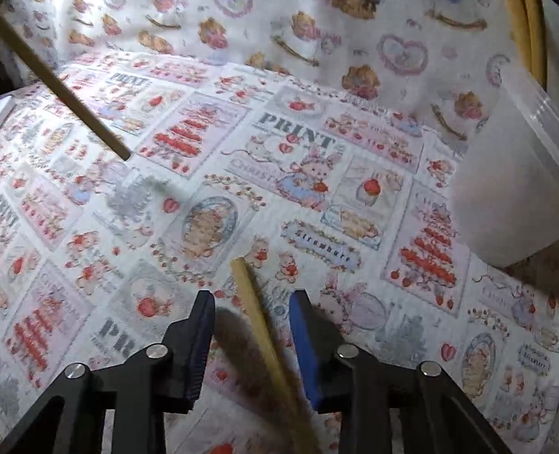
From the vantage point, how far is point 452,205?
15.6cm

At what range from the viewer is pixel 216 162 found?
0.17 m

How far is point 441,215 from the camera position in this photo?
15.7 cm

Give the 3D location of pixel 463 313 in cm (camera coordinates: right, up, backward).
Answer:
(10.7, -4.9, -13.0)

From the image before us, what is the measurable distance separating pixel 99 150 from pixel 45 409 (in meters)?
0.18

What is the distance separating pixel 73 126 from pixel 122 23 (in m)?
0.13

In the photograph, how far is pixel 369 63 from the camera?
0.564ft

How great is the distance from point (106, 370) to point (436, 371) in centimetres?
9.8

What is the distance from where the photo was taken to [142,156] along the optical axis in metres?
0.17

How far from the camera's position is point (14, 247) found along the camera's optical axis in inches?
5.32

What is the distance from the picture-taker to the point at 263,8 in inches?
6.33

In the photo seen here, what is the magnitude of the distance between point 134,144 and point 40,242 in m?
0.10

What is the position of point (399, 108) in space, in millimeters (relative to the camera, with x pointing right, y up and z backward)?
(97, 92, -193)

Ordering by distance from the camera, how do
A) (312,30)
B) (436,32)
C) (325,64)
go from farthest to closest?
(325,64) > (312,30) > (436,32)

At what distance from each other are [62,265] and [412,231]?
0.21 m

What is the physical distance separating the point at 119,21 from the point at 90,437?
13.11 inches

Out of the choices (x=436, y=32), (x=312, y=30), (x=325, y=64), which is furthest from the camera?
(x=325, y=64)

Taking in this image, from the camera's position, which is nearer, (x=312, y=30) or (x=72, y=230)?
(x=72, y=230)

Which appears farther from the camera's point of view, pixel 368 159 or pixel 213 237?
pixel 368 159

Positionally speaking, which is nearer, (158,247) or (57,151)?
(158,247)

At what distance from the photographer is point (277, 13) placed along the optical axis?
0.532 ft

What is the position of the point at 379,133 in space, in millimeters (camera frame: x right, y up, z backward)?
(73, 67, -184)

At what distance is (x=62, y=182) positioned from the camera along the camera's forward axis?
160mm
